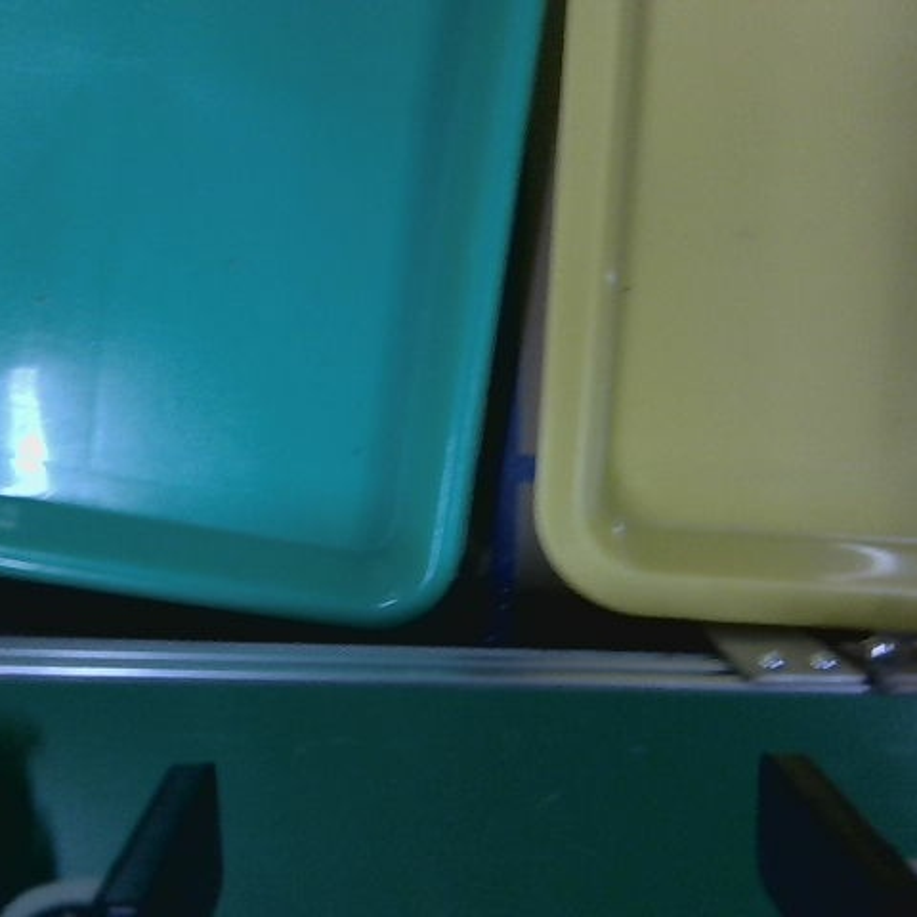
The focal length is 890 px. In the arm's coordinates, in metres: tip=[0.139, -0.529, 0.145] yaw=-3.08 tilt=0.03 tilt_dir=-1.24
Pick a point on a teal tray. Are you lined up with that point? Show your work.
Teal tray: at (151, 266)
Going straight down, the gripper lands at: (456, 591)
Gap right in the image ≈ -0.098 m
Gap up in the image ≈ 0.111 m
Image right, in the arm's axes = (cos(yaw), sin(yaw)) = (cos(-3.08), sin(-3.08)) = (-0.998, -0.062)
Image up, in the arm's axes = (-sin(yaw), cos(yaw)) = (0.062, -0.998)
Move = gap right · image right + gap up · image up = -0.098 · (-0.998, -0.062) + 0.111 · (0.062, -0.998) = (0.105, -0.105) m
Goal = tip + move = (0.139, -0.529) + (0.105, -0.105) = (0.244, -0.634) m
Length of the move = √(0.105² + (-0.105)²) = 0.148 m
Lined up (within 0.02 m)? 0.148 ≥ 0.02, so no
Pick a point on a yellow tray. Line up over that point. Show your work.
Yellow tray: at (784, 419)
Going straight down, the gripper lands at: (456, 591)
Gap right in the image ≈ 0.111 m
Gap up in the image ≈ 0.057 m
Image right, in the arm's axes = (cos(yaw), sin(yaw)) = (cos(-3.08), sin(-3.08)) = (-0.998, -0.062)
Image up, in the arm's axes = (-sin(yaw), cos(yaw)) = (0.062, -0.998)
Move = gap right · image right + gap up · image up = 0.111 · (-0.998, -0.062) + 0.057 · (0.062, -0.998) = (-0.107, -0.064) m
Goal = tip + move = (0.139, -0.529) + (-0.107, -0.064) = (0.032, -0.593) m
Length of the move = √((-0.107)² + (-0.064)²) = 0.125 m
Lined up before the move (within 0.02 m)? 0.125 ≥ 0.02, so no
